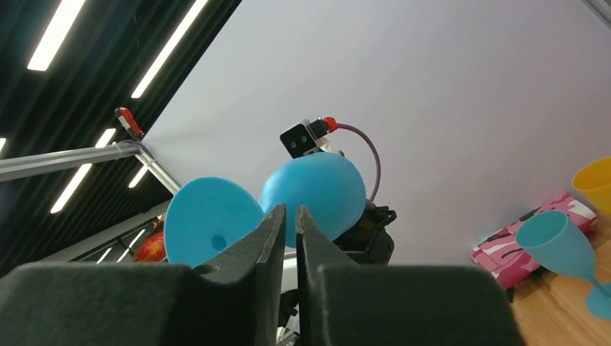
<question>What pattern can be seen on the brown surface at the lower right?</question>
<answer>Wood grain</answer>
<question>Is it more than 300 mm from the camera to the yellow cup near x=594, y=184?</question>
<answer>Yes.</answer>
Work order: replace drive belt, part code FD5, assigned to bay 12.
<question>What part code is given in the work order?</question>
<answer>The part code is FD5.</answer>
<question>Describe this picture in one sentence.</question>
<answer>A dark two-fingered gripper is in the foreground, with blue cup-like objects, a metal frame and a small camera-like device beyond it, and a wooden surface holding a blue goblet, a yellow cup and a pink package at the right.</answer>
<question>From the camera, how far is pixel x=132, y=218 (millimeters)?</question>
<answer>4526 mm.</answer>
